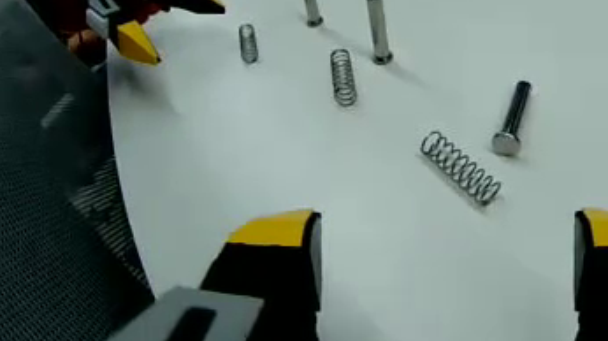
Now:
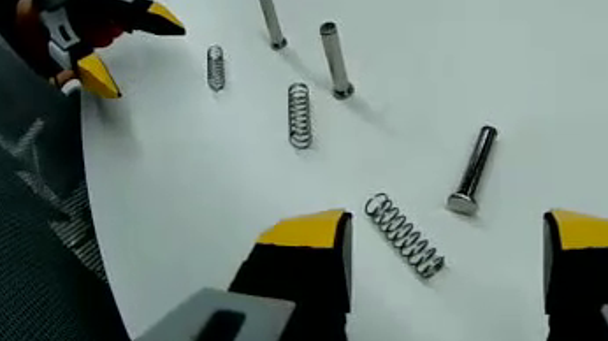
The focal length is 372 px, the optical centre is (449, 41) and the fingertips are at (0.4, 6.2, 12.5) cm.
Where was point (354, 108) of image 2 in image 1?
[393, 72]
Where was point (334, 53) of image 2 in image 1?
[378, 19]
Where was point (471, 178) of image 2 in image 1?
[512, 121]
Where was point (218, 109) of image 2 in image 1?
[252, 80]
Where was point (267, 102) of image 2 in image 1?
[304, 71]
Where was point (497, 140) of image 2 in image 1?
[532, 94]
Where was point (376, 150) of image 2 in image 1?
[418, 105]
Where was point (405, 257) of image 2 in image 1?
[461, 186]
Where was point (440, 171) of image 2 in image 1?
[481, 119]
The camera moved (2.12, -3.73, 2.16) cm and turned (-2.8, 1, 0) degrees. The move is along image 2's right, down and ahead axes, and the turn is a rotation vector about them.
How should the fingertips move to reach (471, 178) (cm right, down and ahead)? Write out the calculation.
Match in image 1: (512, 121)
Lens distortion: small
With the camera's turn undone = (512, 121) rotated by (2.8, -1, 0) degrees = (505, 102)
Parallax in y = 102 - 178 = -76 px
Pixels from centre = 102 - 41 = 61 px
Depth = (focal length * move down - pixels from centre * move ahead) / parallax = (372 * (-3.73) - 61 * 2.16) / (-76) = (-1387.56 - 131.76) / (-76) = -1519.32 / (-76) = 20.0 cm
Right of the camera: about 1.3 cm
Down from the camera: about 7.7 cm
From the fingertips = (right, down, depth) - fingertips = (1.3, 7.7, 20.0) - (0.4, 6.2, 12.5) = (0.9, 1.5, 7.5) cm
Is that point where the fingertips would close? no
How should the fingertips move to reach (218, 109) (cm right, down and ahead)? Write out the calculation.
Match in image 1: (252, 80)
Lens distortion: too large to triangulate
Estimated depth: about 24.7 cm
Right of the camera: about -18.0 cm
Down from the camera: about 5.3 cm
From the fingertips = (right, down, depth) - fingertips = (-18.0, 5.3, 24.7) - (0.4, 6.2, 12.5) = (-18.4, -0.9, 12.2) cm
Is that point where the fingertips would close? no
